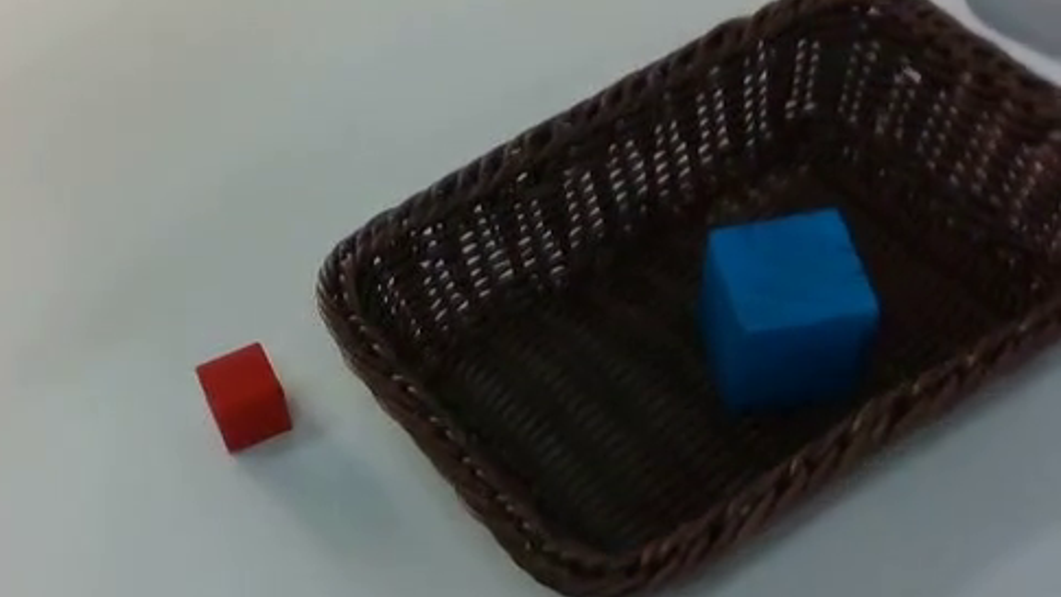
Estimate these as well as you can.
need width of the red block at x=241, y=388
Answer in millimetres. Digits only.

28

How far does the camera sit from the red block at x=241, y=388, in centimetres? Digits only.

53.9

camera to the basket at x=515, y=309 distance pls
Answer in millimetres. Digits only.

568

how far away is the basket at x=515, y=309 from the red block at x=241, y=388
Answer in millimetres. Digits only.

123

